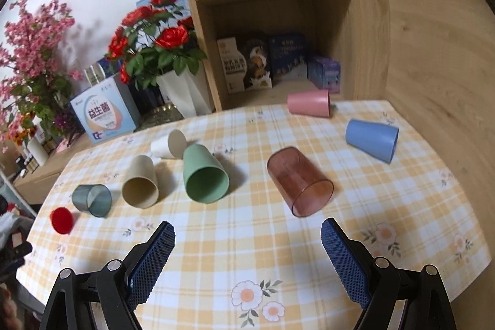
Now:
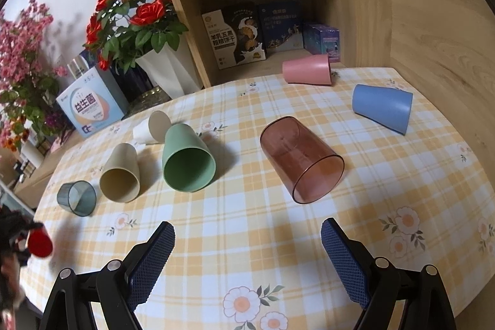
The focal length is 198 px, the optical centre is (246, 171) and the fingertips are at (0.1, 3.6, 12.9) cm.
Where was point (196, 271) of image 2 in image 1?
[209, 267]
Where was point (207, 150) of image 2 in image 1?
[223, 170]
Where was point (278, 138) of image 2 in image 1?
[282, 163]
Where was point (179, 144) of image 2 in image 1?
[199, 163]
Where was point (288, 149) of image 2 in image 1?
[289, 173]
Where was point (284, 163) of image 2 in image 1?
[285, 183]
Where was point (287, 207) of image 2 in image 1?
[286, 219]
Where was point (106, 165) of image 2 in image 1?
[128, 173]
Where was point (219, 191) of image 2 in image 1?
[230, 204]
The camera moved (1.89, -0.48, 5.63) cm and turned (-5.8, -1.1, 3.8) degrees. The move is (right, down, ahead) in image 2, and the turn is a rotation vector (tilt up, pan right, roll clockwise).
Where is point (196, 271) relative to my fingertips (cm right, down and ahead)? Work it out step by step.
Match in image 1: (209, 267)
Lens distortion: significant, but it mostly cancels in the depth
With the camera's turn undone = (209, 267) rotated by (5.8, 1.1, -3.8) degrees = (220, 245)
Disparity in y = 245 - 271 = -26 px
Pixels from centre = 245 - 171 = 74 px
Depth = (focal length * move down - pixels from centre * move ahead) / disparity = (198 * (-0.48) - 74 * 5.63) / (-26) = (-95.04 - 416.62) / (-26) = -511.66 / (-26) = 19.7 cm
Right of the camera: about -5.6 cm
Down from the camera: about 11.1 cm
From the fingertips = (right, down, depth) - fingertips = (-5.6, 11.1, 19.7) - (0.1, 3.6, 12.9) = (-5.7, 7.5, 6.8) cm
Between the fingers? no
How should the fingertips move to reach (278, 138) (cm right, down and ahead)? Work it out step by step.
Match in image 1: (282, 163)
Lens distortion: small
With the camera's turn undone = (282, 163) rotated by (5.8, 1.1, -3.8) degrees = (285, 140)
Disparity in x = 285 - 278 = 7 px, too small to triangulate
Depth: about 22.5 cm
Right of the camera: about 3.7 cm
Down from the camera: about -3.9 cm
From the fingertips = (right, down, depth) - fingertips = (3.7, -3.9, 22.5) - (0.1, 3.6, 12.9) = (3.6, -7.5, 9.6) cm
Between the fingers? no
